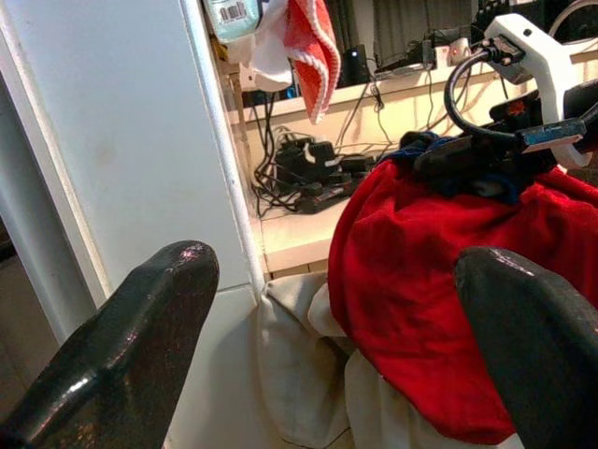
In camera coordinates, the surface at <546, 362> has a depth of 67 millimetres.
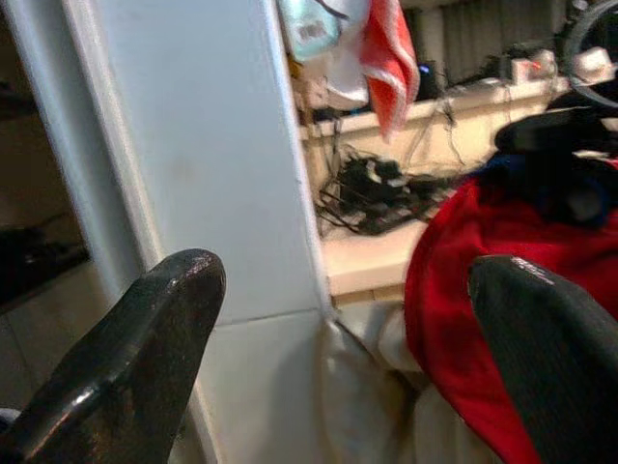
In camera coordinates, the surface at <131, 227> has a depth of 351 millimetres.
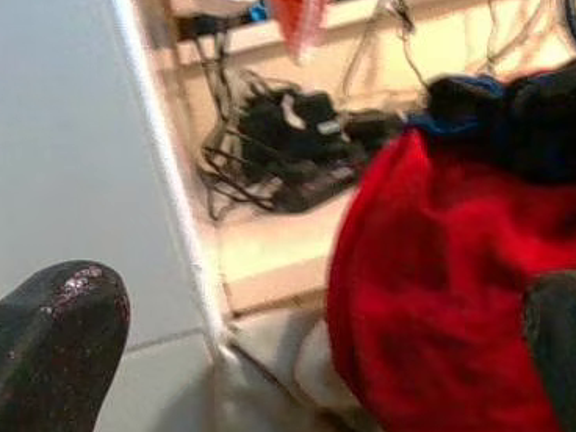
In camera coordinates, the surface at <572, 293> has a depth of 90 millimetres.
